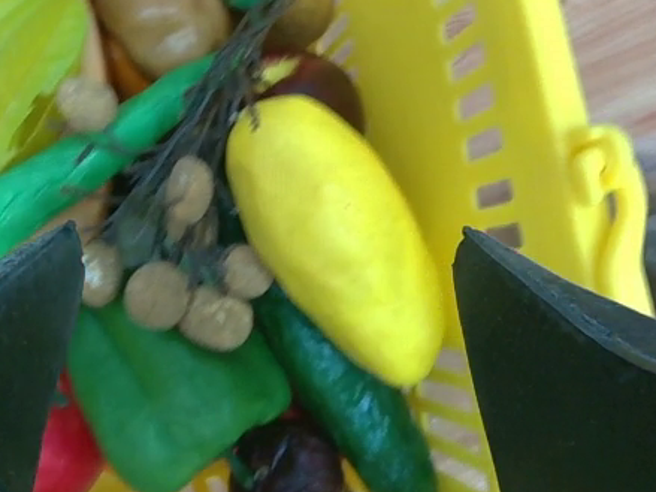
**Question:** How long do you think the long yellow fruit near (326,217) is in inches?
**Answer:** 4.5

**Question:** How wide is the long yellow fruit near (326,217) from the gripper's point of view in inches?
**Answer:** 2.2

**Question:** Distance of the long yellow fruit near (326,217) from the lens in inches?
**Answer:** 8.9

